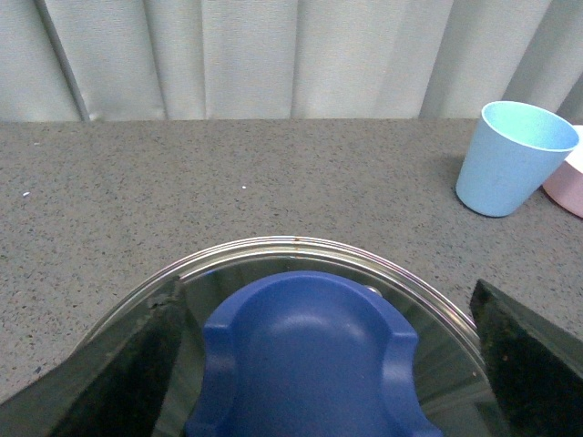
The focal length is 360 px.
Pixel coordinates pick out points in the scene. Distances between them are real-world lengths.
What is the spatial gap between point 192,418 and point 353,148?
353 mm

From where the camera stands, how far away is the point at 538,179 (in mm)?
296

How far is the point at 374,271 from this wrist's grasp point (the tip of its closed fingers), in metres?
0.061

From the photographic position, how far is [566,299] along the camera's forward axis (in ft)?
0.902

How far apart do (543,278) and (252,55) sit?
0.327 meters

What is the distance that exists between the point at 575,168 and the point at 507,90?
0.645 ft

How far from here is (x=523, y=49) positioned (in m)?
0.407

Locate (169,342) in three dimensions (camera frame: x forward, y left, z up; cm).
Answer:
(8.8, 3.0, -2.9)

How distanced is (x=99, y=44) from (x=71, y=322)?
250 mm

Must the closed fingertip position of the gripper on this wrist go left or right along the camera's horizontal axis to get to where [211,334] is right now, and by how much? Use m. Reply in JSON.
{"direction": "left", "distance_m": 0.030}

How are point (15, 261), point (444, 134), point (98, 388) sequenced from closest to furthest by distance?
point (98, 388) → point (15, 261) → point (444, 134)

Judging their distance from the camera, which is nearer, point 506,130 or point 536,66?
point 506,130

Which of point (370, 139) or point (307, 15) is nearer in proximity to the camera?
point (307, 15)

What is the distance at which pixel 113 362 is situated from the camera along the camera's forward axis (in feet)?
0.221

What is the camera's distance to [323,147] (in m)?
0.391

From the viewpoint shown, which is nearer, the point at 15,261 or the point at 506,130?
the point at 15,261

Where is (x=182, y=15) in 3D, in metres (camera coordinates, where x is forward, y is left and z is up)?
(0.339, 0.102, 0.196)

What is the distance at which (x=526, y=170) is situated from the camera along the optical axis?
0.286 metres

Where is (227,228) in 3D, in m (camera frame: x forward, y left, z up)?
(0.295, 0.052, -0.004)

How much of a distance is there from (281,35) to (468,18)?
215 millimetres

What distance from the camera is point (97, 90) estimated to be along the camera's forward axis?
14.29 inches

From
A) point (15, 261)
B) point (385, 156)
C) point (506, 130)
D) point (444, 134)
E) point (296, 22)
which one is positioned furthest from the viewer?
point (444, 134)

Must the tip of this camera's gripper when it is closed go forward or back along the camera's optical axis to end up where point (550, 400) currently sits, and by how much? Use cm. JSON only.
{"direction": "back", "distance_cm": 2.9}

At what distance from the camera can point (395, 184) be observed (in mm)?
358

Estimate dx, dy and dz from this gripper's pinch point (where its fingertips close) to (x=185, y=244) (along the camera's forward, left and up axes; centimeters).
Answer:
(17.9, 9.2, 0.3)

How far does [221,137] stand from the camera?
1.271ft
